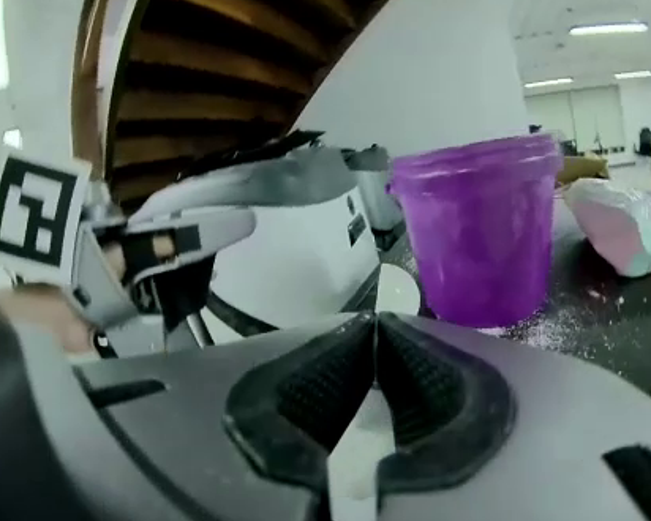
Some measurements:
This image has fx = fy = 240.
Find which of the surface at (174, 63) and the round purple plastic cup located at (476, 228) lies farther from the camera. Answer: The surface at (174, 63)
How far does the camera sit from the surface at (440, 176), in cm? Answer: 14.6 cm
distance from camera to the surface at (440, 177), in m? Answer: 0.146 m
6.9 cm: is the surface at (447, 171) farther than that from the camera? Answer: Yes
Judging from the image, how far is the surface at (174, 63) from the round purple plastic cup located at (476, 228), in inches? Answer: 50.4 in
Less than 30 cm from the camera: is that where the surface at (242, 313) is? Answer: No
